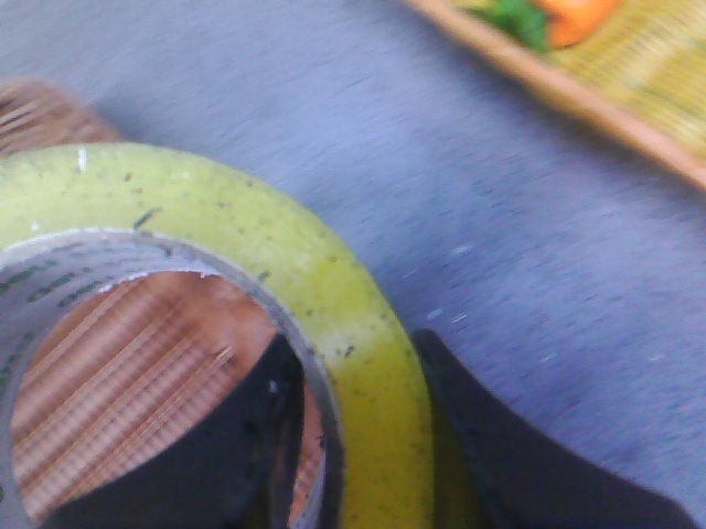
How far away from the viewer does point (478, 308) sit?
(A) 27 cm (B) 41 cm
(A) 27 cm
Please report the distance between the lens and point (690, 52).
(A) 3 cm (B) 14 cm (C) 30 cm (D) 7 cm
(C) 30 cm
What's the z-distance of point (308, 123) from the camera?
(A) 22 cm (B) 32 cm (C) 66 cm (D) 46 cm
(B) 32 cm
Compared with point (484, 237), is point (43, 274) closer to the camera?
(A) Yes (B) No
(A) Yes
Please determine how far apart point (690, 52) and point (395, 150) are.
(A) 17 cm (B) 30 cm (C) 55 cm (D) 99 cm
(A) 17 cm
is the camera less than 10 cm away from point (395, 150)
(A) No (B) Yes
(A) No
Tell me how far into the scene point (357, 494) sits, measured from the camera.
(A) 6 cm (B) 4 cm (C) 8 cm (D) 13 cm
(C) 8 cm
Measure point (478, 308) to point (308, 123), straight line.
(A) 7 cm (B) 4 cm (C) 14 cm
(C) 14 cm
